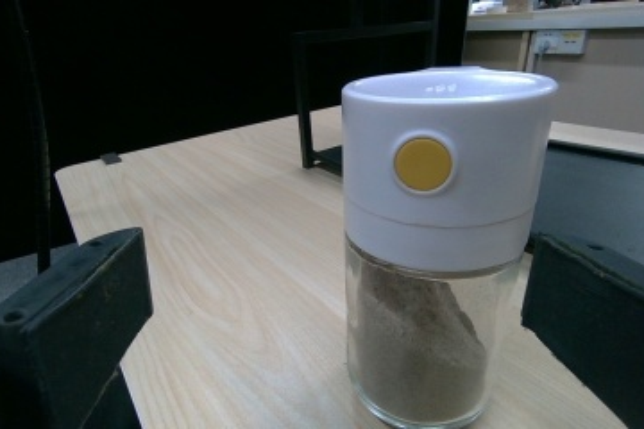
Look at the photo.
width of the yellow button in scene (centimeters) = 1.5
